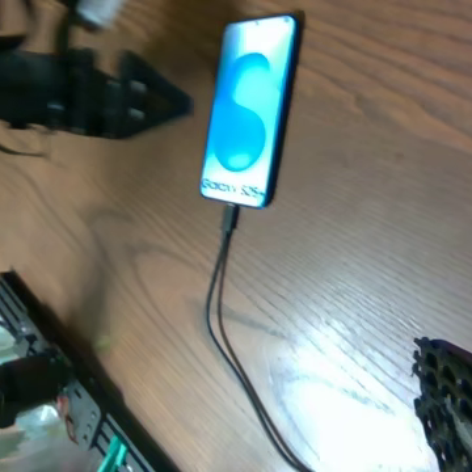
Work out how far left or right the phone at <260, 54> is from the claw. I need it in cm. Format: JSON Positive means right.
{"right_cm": 5.6}
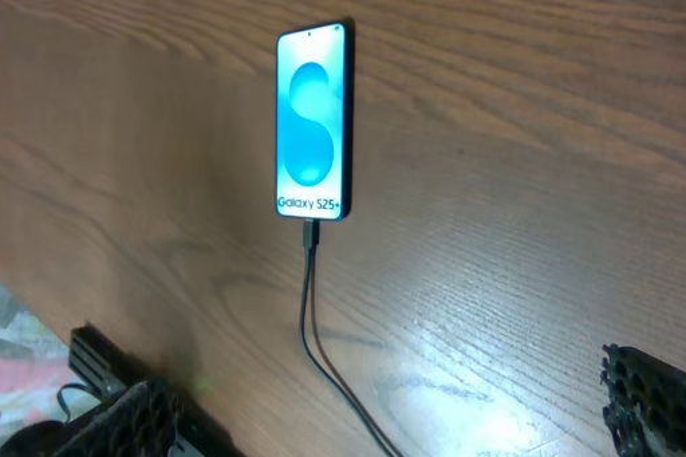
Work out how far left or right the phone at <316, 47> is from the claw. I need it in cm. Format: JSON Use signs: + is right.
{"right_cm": -4.8}
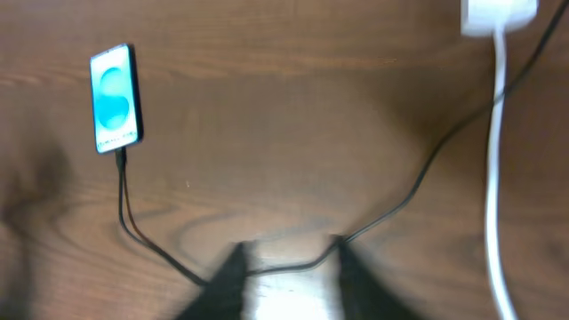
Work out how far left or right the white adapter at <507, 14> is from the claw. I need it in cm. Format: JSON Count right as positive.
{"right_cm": 22.9}
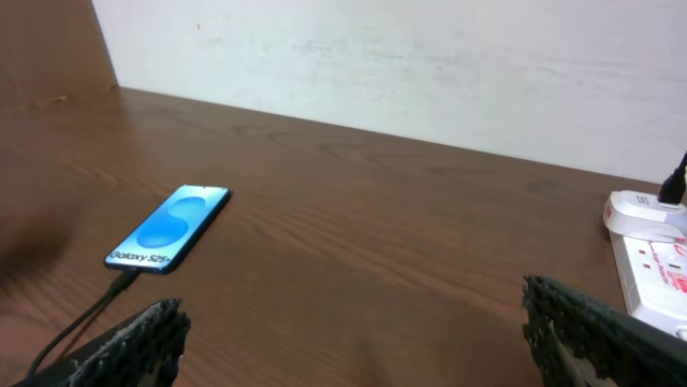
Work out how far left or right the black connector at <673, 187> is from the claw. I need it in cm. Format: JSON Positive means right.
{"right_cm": 33.1}
